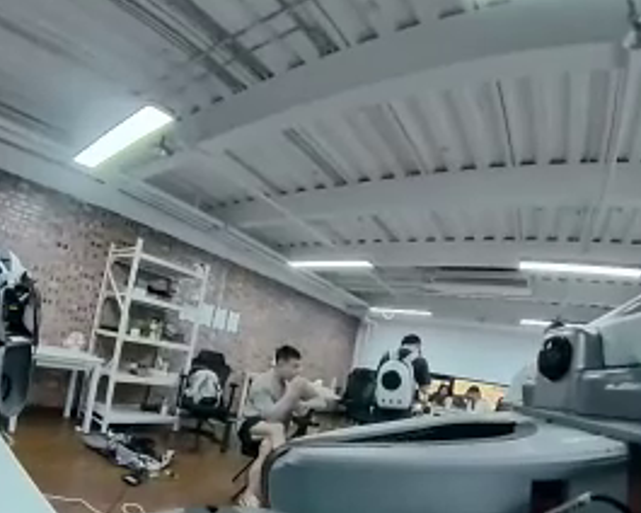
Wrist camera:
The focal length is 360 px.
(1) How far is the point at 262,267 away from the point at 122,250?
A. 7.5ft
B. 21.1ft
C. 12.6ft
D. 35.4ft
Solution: A
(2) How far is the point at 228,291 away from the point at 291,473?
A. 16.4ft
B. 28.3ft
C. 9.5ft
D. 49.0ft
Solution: A
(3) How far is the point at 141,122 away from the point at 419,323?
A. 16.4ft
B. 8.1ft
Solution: A
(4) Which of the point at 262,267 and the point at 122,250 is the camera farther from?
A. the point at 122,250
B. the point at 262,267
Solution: B
